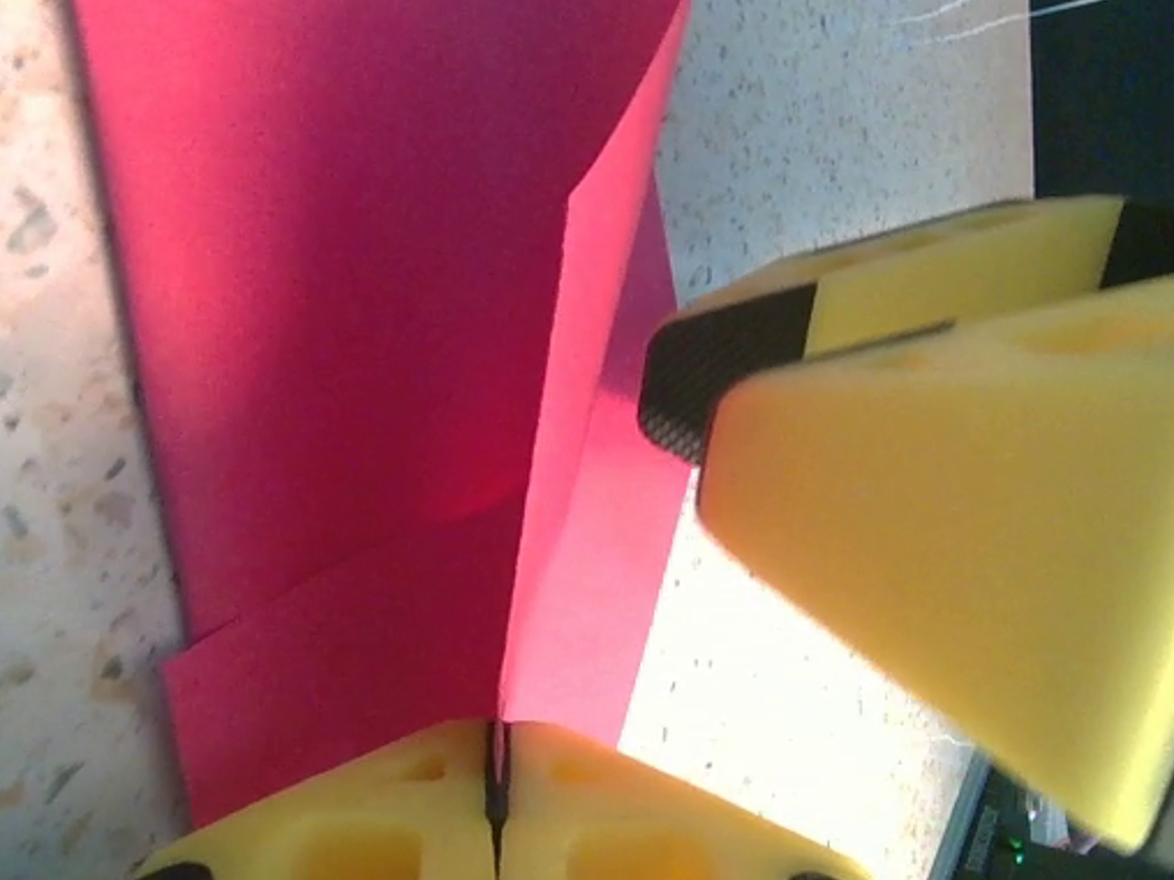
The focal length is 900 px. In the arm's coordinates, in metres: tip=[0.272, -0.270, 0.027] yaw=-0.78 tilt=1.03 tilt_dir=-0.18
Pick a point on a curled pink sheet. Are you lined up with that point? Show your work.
Curled pink sheet: pixel (377, 100)
Spot straight below the gripper: (499, 770)
Offset right in the picture ~ -0.006 m
Offset up in the picture ~ 0.071 m
Picture right, in the arm's axes = (cos(yaw), sin(yaw)) = (cos(-0.78), sin(-0.78)) = (0.711, -0.703)
Picture up, in the arm's axes = (-sin(yaw), cos(yaw)) = (0.703, 0.711)
Move = offset right * picture right + offset up * picture up = -0.006 * (0.711, -0.703) + 0.071 * (0.703, 0.711) = (0.046, 0.055) m
Goal = tip + move = (0.272, -0.270) + (0.046, 0.055) = (0.318, -0.215) m
Distance to move = sqrt(0.046**2 + 0.055**2) = 0.072 m
Lined up (within 0.02 m)? 0.072 >= 0.02, so no
